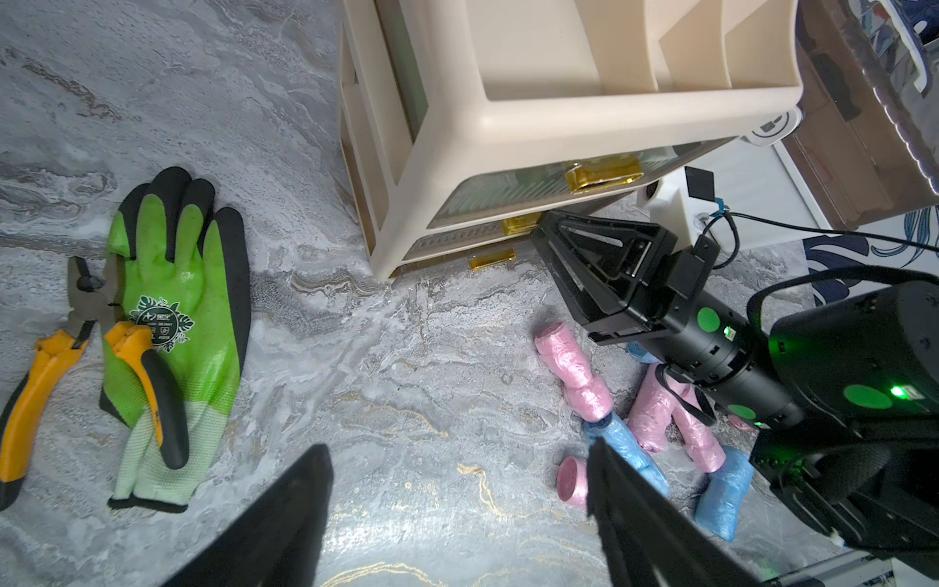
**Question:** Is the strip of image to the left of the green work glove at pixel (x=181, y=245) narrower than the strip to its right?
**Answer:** yes

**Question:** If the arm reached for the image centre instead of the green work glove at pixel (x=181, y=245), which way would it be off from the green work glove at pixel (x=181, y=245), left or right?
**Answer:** right

